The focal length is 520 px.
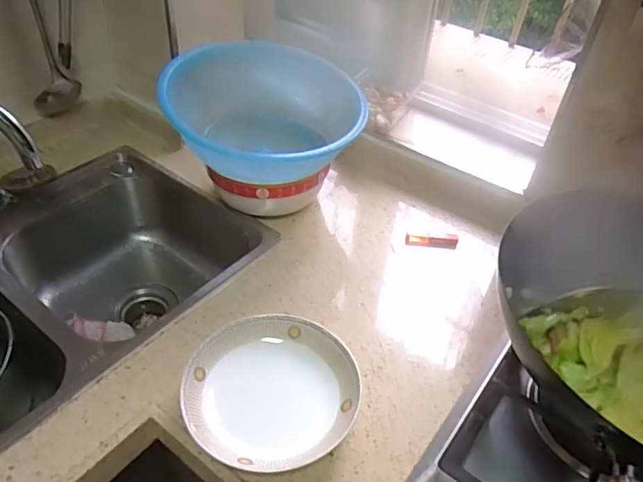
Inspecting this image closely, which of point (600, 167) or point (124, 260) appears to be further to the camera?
point (124, 260)

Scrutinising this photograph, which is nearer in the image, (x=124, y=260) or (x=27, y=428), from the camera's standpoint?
(x=27, y=428)

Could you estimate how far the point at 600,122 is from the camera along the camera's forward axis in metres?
0.703

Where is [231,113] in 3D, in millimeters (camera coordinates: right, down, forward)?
(-153, -217, 887)

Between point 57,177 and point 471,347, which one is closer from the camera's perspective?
point 471,347

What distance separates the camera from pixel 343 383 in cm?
59.2

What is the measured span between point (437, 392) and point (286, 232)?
0.341m

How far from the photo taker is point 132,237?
3.219ft

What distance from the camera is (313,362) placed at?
2.039 ft

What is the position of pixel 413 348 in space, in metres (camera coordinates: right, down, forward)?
(0.118, 0.138, 0.667)

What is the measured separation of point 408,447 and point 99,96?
0.896 m

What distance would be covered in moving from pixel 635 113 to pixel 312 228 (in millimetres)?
474

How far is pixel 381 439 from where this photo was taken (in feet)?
1.866

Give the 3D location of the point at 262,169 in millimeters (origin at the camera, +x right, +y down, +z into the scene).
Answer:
(-84, -102, 746)

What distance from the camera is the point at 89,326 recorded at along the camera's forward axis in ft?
2.676

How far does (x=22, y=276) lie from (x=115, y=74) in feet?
1.552

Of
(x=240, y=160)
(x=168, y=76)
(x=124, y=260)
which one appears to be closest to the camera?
(x=240, y=160)

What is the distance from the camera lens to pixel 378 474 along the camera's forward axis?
1.769 feet

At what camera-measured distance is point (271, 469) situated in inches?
20.57

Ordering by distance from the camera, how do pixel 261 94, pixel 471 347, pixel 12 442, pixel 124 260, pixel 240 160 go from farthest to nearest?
1. pixel 124 260
2. pixel 261 94
3. pixel 240 160
4. pixel 471 347
5. pixel 12 442

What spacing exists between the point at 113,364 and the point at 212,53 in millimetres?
516

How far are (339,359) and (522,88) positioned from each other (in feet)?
3.499

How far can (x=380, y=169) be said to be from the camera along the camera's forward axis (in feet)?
3.153
